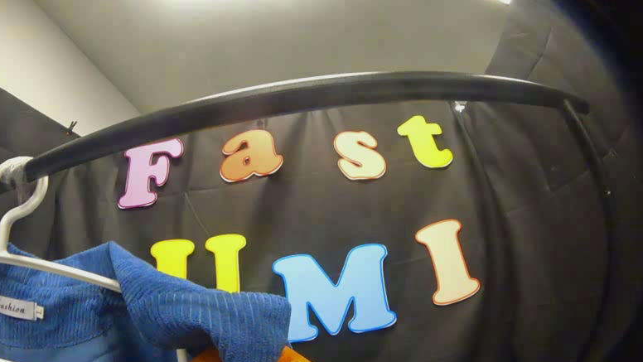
depth difference (pixel [217, 143] farther than pixel [65, 157]): 87 centimetres.
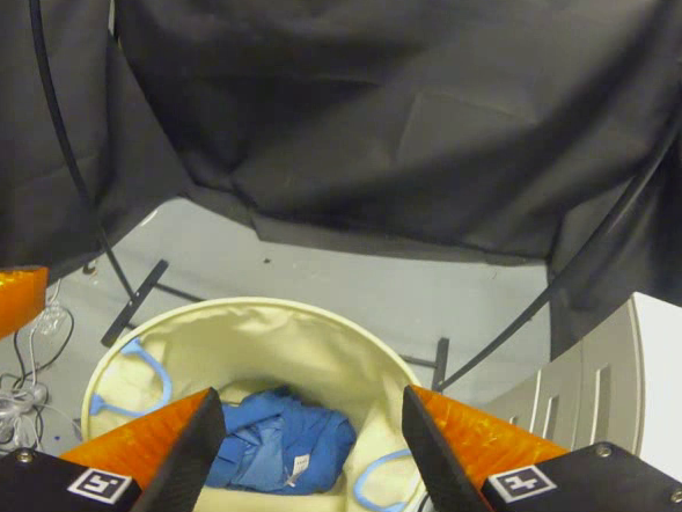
depth difference (pixel [265, 213] farther than pixel [404, 119]): 25 centimetres.
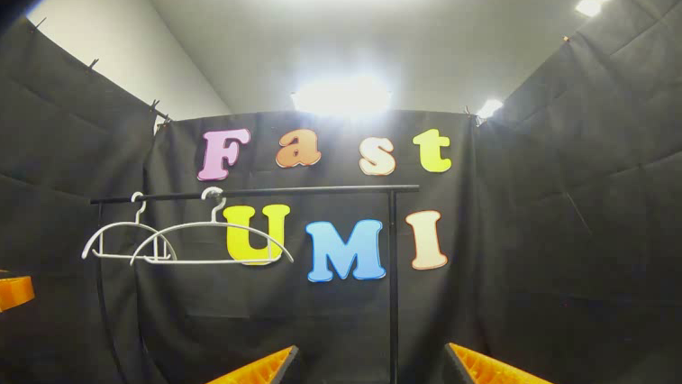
depth difference (pixel [313, 18] farther than pixel [295, 161]): 80 centimetres.
